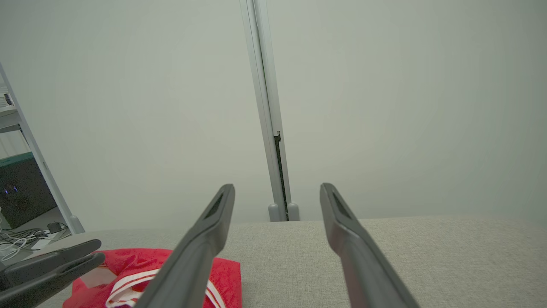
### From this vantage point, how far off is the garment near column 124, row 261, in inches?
8.6 in

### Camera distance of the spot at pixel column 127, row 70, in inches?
27.0 in

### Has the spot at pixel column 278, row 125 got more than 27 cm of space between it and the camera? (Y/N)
Y

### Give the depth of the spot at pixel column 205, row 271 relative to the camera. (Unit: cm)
7.1 cm

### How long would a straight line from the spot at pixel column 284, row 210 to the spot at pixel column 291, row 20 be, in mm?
602 mm

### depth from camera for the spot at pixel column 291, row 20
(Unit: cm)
56.4 cm

